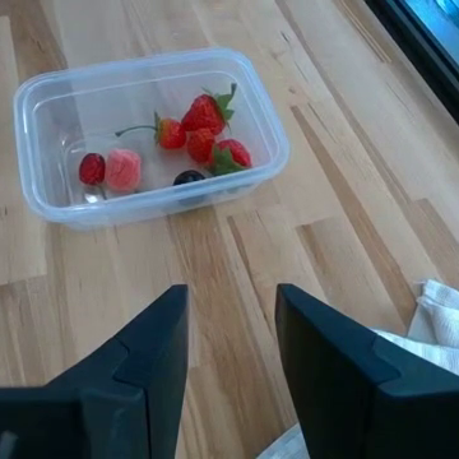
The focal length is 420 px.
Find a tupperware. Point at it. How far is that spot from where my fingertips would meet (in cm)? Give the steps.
Where the fingertips would meet: pixel (235, 303), depth ≈ 10.9 cm
Tupperware: pixel (79, 103), depth ≈ 31.8 cm
Ahead = object depth - fingertip depth = 31.8 - 10.9 = 20.9 cm
Right of the fingertips ≈ -10.0 cm
Down from the fingertips ≈ -11.8 cm
Straight-line distance = √(ahead² + right² + down²) = √(20.9² + (-10.0)² + (-11.8)²) = 26.0 cm
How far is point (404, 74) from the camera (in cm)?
39.8
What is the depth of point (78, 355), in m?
0.26
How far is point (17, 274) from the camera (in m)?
0.28
